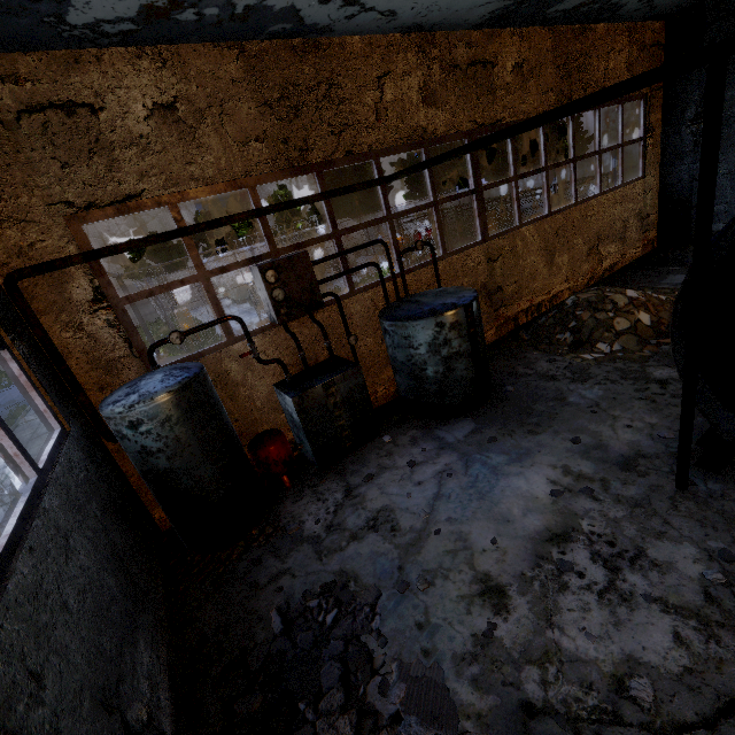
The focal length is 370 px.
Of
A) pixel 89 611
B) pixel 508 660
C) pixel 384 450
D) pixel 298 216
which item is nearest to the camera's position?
pixel 89 611

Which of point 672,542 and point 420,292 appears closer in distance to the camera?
point 672,542

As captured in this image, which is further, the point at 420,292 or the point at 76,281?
the point at 420,292

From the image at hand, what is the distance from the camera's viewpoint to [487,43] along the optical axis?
8039 millimetres

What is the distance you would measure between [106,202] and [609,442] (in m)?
8.16

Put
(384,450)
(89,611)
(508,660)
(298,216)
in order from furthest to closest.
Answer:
1. (298,216)
2. (384,450)
3. (508,660)
4. (89,611)

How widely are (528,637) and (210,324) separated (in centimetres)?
571

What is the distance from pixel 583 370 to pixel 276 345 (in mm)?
6245

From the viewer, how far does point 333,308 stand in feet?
24.2

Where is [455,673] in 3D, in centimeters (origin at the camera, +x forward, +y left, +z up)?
(347, -83, -289)

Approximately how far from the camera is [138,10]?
4.36 meters

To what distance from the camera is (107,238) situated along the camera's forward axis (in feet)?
261

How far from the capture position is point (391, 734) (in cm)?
318

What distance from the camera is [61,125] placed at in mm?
4793

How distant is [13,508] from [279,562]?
10.5 ft

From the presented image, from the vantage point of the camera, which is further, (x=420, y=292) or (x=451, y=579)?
(x=420, y=292)

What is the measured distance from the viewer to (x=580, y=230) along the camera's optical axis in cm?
1120

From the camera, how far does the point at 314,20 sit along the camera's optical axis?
5.65 meters

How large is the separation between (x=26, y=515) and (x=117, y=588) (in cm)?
134

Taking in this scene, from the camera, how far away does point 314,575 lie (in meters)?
4.85

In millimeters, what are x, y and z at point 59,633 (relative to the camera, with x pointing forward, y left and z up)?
(2545, 2135, -1841)

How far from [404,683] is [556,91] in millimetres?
12581

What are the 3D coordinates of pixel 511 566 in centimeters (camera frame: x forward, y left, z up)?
(426, -167, -231)
